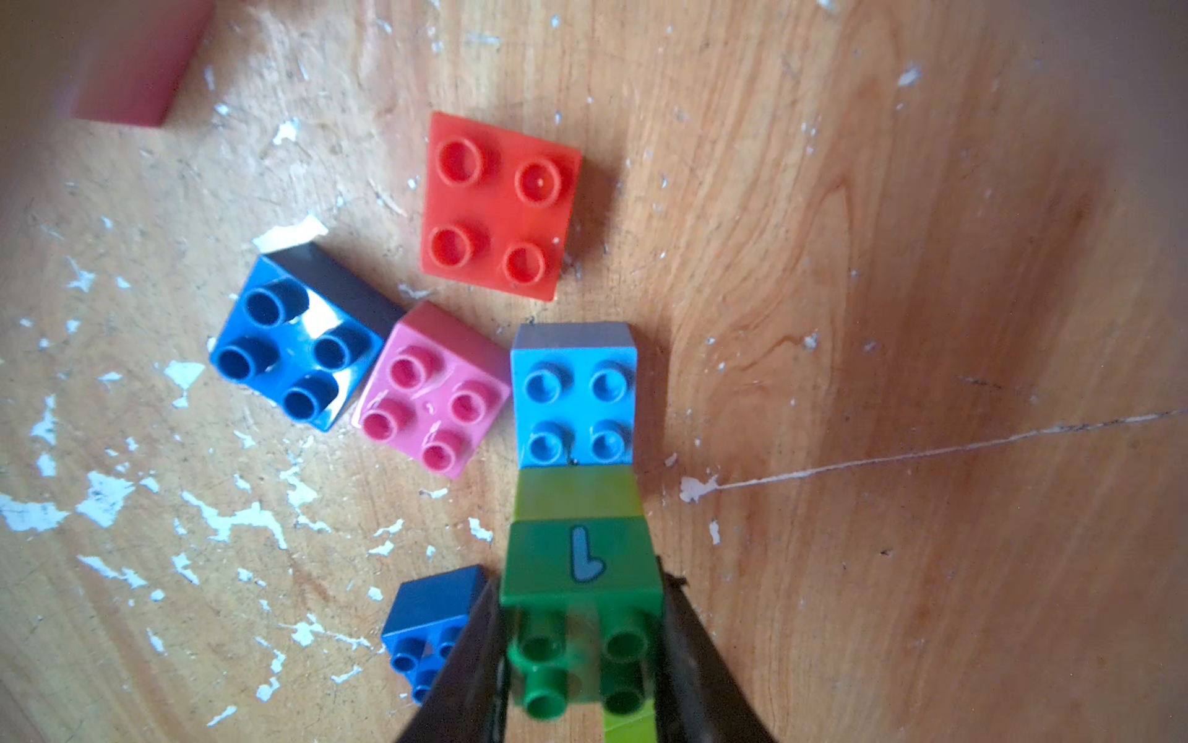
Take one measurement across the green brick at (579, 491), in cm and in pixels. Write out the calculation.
Actual span ~ 3.0 cm
Edges: (516, 494), (637, 490)
Span in the image = sqrt((637 - 516)**2 + (494 - 490)**2) = 121 px
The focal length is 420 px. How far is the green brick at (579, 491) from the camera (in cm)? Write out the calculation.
Distance from the camera = focal length * actual span / span in the image = 420 * 3.0 / 121 = 10.4 cm
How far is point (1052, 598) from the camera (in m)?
0.167
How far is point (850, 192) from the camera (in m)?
0.111
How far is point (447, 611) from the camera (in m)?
0.138
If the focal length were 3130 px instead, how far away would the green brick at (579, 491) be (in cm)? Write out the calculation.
Distance from the camera = focal length * actual span / span in the image = 3130 * 3.0 / 121 = 77.6 cm
